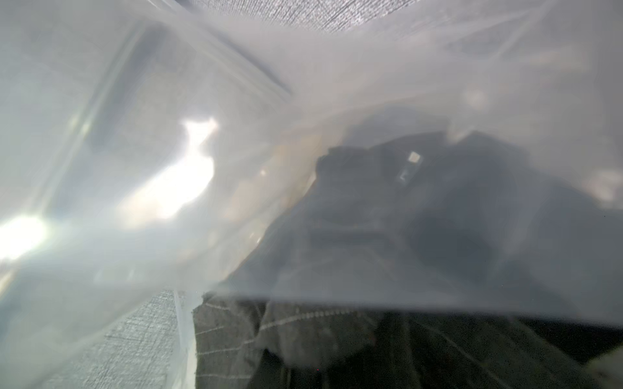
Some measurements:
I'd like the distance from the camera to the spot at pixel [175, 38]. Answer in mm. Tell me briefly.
Estimated at 481 mm.
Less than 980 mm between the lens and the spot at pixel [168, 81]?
yes
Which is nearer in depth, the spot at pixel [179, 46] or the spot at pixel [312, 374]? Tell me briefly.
the spot at pixel [312, 374]
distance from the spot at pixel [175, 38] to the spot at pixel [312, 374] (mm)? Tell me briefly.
Approximately 623 mm.
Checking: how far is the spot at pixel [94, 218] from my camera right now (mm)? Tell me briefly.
That's 475 mm.
